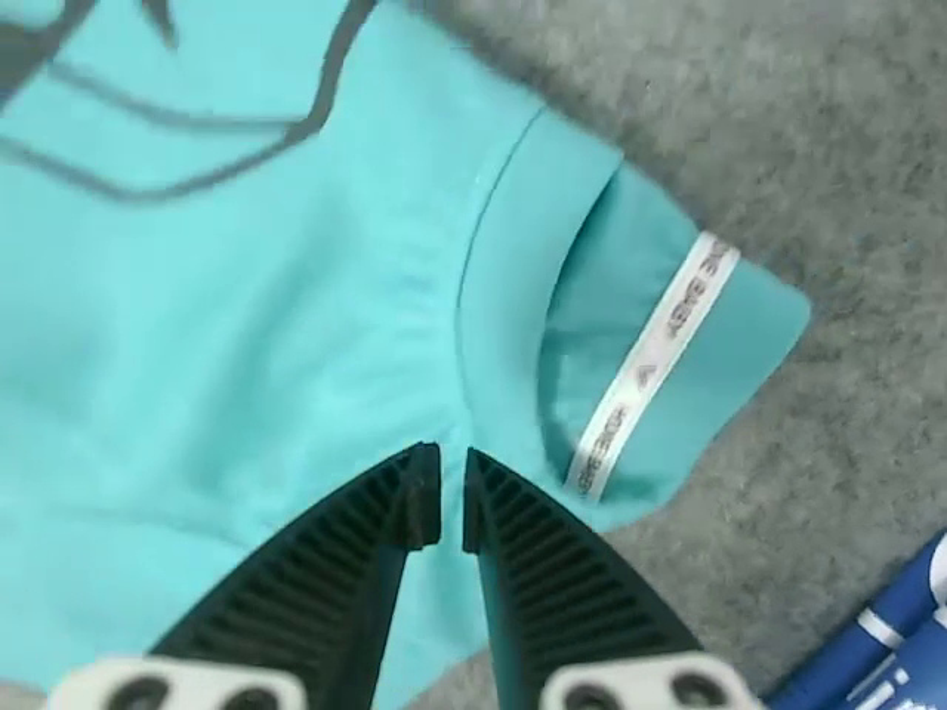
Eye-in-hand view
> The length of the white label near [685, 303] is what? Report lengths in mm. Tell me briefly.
The overall length of the white label near [685, 303] works out to 71 millimeters.
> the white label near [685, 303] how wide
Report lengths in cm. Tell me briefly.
To grasp the white label near [685, 303], the gripper must open about 1.1 centimeters.
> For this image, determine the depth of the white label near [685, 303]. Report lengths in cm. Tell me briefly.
Seen from the camera, the white label near [685, 303] lies at a depth of 16.1 centimeters.
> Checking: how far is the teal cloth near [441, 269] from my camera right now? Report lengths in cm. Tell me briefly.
The estimated depth of the teal cloth near [441, 269] from the camera is 15.5 centimeters.
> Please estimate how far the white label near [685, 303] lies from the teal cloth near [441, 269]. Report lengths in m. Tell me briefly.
Going straight from the white label near [685, 303] to the teal cloth near [441, 269] covers 0.059 meters.
